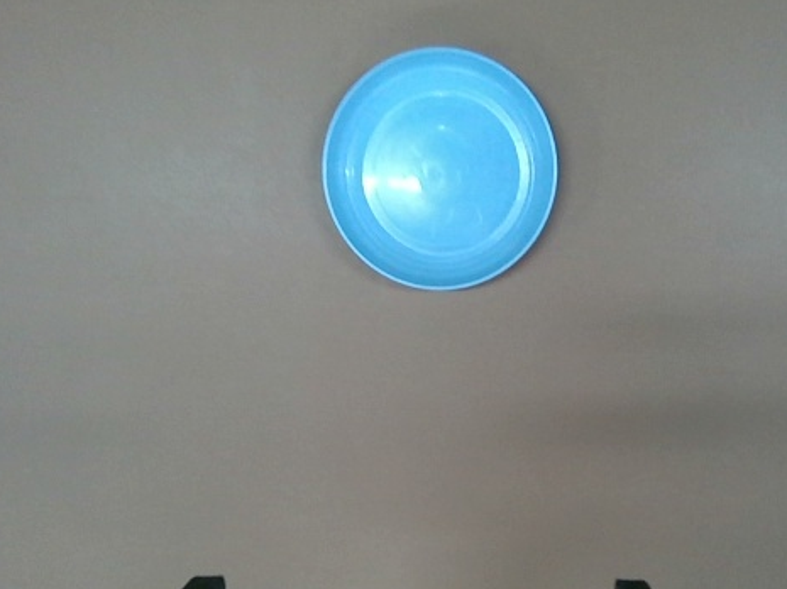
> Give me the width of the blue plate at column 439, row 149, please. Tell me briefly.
About 0.198 meters.
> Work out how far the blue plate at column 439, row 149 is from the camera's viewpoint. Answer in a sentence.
That's 0.571 meters.
